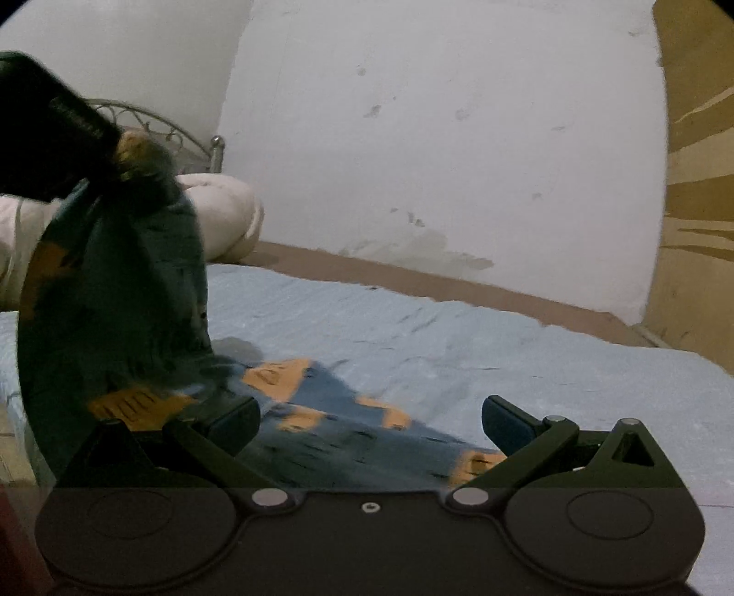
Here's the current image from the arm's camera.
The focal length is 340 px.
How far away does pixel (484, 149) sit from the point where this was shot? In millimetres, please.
~1262 mm
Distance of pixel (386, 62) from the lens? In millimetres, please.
~1290 mm
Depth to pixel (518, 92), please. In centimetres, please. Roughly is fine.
~114 cm
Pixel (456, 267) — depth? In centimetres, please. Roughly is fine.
~142 cm
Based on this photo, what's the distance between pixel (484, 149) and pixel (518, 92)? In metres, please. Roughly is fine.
~0.33 m
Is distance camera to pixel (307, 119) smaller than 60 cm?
no
